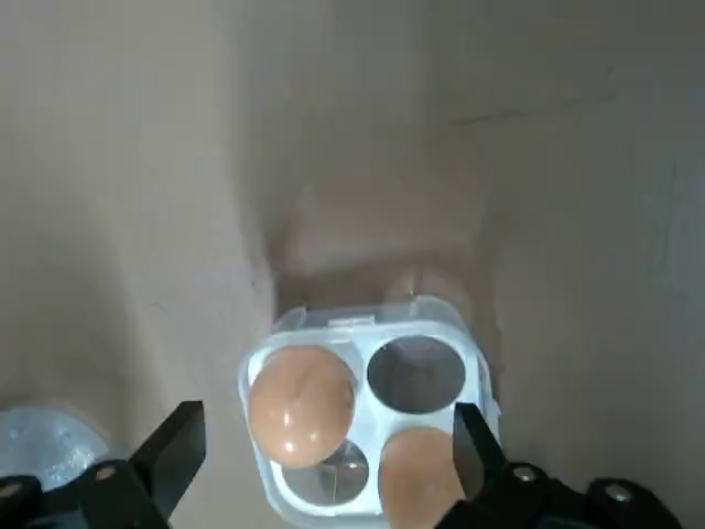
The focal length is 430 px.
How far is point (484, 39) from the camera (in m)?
0.163
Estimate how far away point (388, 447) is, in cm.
19.0
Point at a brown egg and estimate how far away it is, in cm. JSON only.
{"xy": [302, 393], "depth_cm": 16.1}
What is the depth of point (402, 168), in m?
0.181
